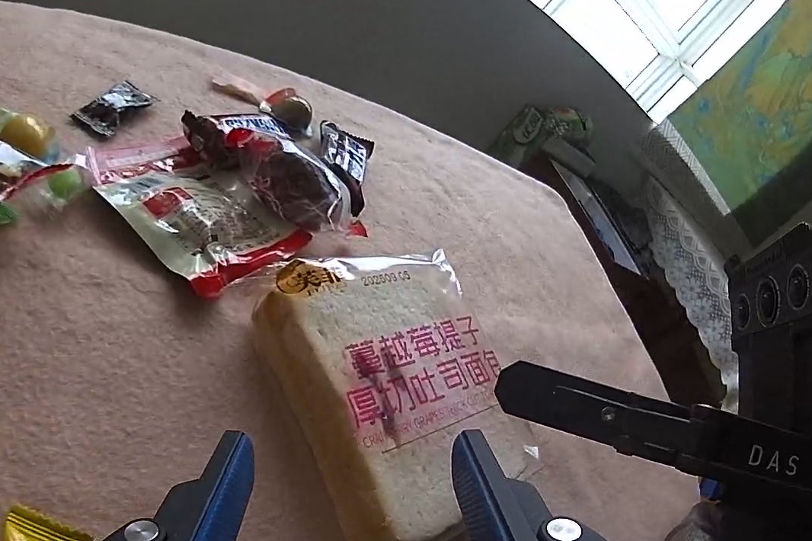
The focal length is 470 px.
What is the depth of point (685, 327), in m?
1.117
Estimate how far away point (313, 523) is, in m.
0.149
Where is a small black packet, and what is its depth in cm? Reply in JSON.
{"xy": [112, 106], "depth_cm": 20.3}
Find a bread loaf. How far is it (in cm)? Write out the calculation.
Pixel: (374, 347)
Edge pixels: (334, 260), (456, 523)
Size in the image = sqrt((456 - 334)^2 + (523 - 260)^2) = 290 px
Real size: about 10.2 cm
Depth = focal length * real size / size in the image = 470 * 10.2 / 290 = 16.5 cm
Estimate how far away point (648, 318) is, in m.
1.220
